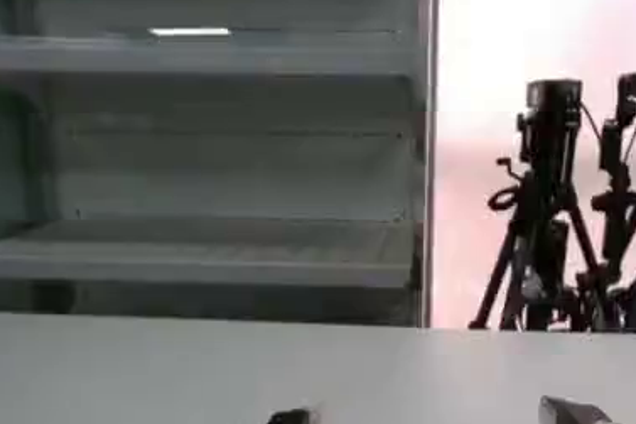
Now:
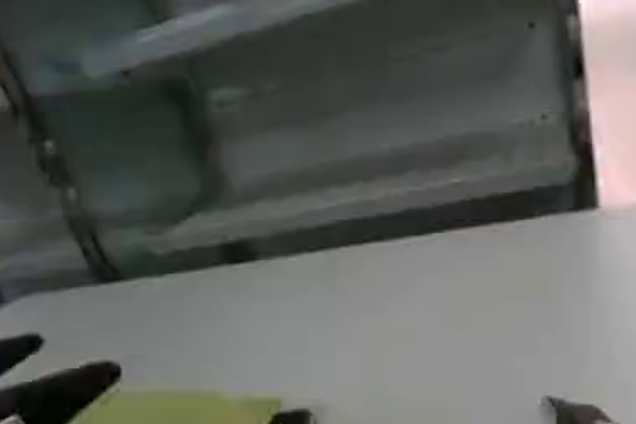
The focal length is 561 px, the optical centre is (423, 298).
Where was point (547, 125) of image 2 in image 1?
[397, 229]
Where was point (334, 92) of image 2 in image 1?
[197, 150]
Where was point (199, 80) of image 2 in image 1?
[51, 103]
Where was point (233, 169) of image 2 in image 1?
[68, 201]
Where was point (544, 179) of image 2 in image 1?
[381, 281]
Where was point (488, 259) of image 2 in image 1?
[278, 357]
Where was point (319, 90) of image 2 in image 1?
[181, 145]
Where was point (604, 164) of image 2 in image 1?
[445, 275]
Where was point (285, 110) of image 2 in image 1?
[141, 155]
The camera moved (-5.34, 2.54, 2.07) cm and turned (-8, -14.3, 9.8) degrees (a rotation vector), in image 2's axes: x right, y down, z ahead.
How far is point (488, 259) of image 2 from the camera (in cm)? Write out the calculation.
Same point in image 1: (278, 357)
Lens distortion: small
Corrected for the turn = (278, 357) rotated by (8, 14.3, -9.8) degrees = (426, 289)
Parallax in x = 426 − 488 = -62 px
Pixels from centre = 426 − 423 = 3 px
Depth = (focal length × move right − pixels from centre × move ahead) / parallax = (561 × (-5.34) − 3 × 2.07) / (-62) = (-2995.74 − 6.21) / (-62) = -3001.95 / (-62) = 48.4 cm
